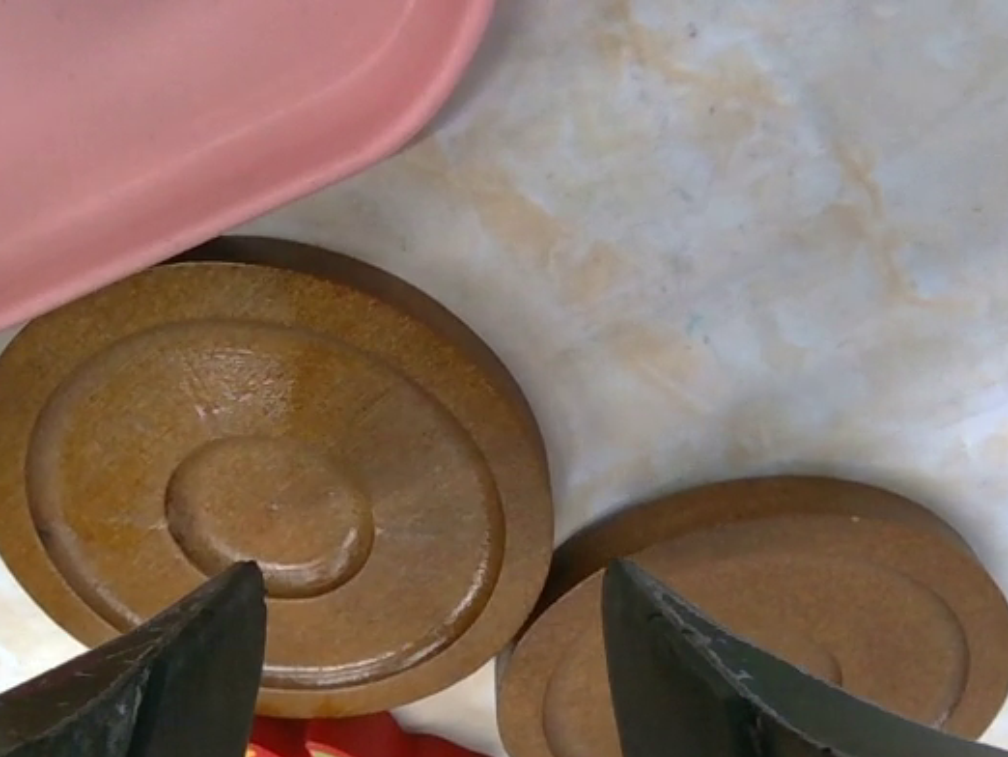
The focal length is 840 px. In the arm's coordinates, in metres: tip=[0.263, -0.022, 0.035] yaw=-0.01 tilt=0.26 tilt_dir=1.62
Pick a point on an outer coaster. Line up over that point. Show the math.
Outer coaster: pixel (252, 410)
Where the gripper would land: (434, 534)
Gap right in the picture ~ -0.032 m
Gap up in the picture ~ 0.025 m
Picture right, in the arm's axes = (cos(yaw), sin(yaw)) = (cos(-0.01), sin(-0.01)) = (1.000, -0.010)
Picture up, in the arm's axes = (-sin(yaw), cos(yaw)) = (0.010, 1.000)
Move = gap right * picture right + gap up * picture up = -0.032 * (1.000, -0.010) + 0.025 * (0.010, 1.000) = (-0.032, 0.025) m
Target = tip + move = (0.263, -0.022) + (-0.032, 0.025) = (0.231, 0.003) m
Distance to move = sqrt((-0.032)**2 + 0.025**2) = 0.041 m
Lined up before the move (within 0.02 m)? 0.041 >= 0.02, so no
